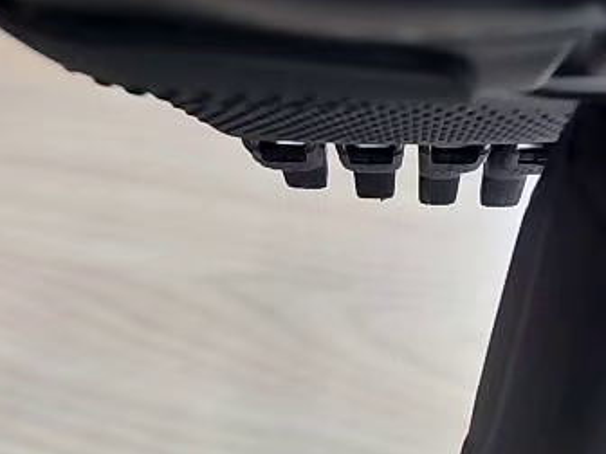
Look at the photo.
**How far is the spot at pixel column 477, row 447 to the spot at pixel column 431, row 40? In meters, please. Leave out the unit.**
0.053

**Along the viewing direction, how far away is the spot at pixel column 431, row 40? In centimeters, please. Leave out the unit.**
5.1

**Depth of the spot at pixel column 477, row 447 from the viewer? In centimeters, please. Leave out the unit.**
6.9

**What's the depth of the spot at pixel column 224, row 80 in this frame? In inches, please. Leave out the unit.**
2.6

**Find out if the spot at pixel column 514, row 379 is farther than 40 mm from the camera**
Yes

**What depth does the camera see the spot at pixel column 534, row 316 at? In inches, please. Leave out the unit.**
2.2

